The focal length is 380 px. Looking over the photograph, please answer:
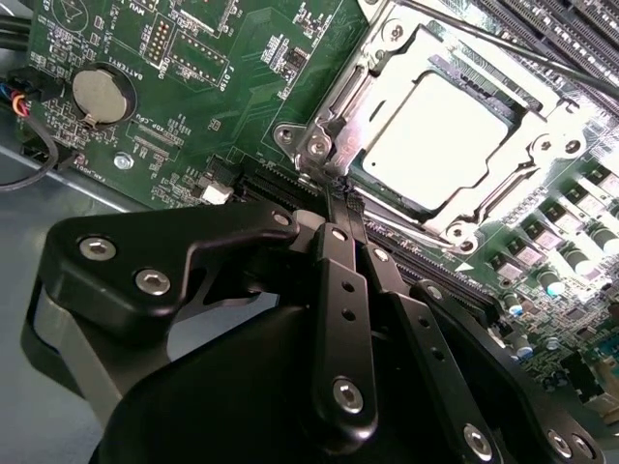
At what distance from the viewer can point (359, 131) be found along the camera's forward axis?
0.456 ft

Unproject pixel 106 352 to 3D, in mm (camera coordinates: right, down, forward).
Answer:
(-35, 21, 66)

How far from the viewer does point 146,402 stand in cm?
5.7

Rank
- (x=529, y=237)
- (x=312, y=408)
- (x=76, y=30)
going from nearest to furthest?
(x=312, y=408) → (x=76, y=30) → (x=529, y=237)

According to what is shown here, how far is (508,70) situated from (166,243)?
0.12 m

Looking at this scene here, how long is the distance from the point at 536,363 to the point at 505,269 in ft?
0.27

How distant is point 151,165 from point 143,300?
0.11 meters

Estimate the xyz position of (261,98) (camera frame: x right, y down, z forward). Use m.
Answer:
(-0.017, -0.049, 0.142)

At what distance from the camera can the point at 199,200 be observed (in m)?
0.17

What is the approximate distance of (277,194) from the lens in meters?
0.16

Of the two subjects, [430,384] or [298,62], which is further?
[298,62]

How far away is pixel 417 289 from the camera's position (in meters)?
0.12

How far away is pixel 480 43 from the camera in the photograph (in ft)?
0.41

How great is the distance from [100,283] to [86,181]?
11.9 cm

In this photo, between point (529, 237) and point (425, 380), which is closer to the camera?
point (425, 380)

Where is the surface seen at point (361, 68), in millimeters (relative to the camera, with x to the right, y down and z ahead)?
(18, -54, 128)

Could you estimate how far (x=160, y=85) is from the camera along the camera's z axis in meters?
0.14

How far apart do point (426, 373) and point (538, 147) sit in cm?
10.5

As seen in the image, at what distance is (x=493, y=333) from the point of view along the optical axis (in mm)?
182

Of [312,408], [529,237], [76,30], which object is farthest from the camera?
[529,237]

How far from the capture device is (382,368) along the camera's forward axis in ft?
0.28

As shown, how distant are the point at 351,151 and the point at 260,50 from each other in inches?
1.88

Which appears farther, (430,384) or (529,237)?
(529,237)
